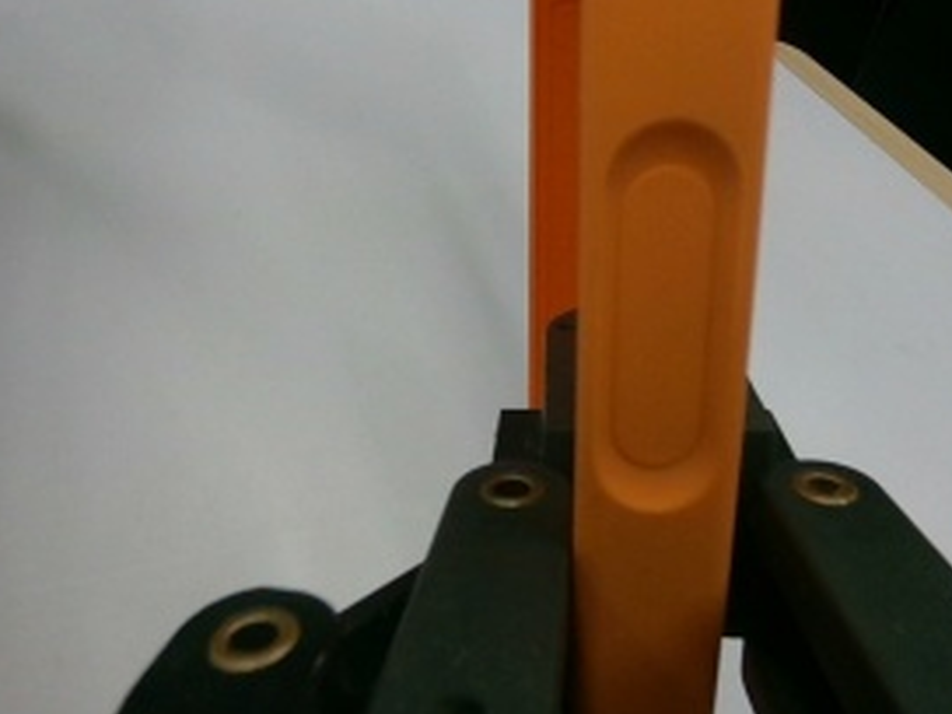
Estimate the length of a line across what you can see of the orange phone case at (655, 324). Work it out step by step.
True size ≈ 1.3 cm
Edge pixels: (581, 324), (745, 326)
Size in the image = √((745 − 581)² + (326 − 324)²) = 164 px
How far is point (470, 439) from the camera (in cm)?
23.8
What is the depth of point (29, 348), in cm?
21.9
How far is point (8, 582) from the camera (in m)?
0.17
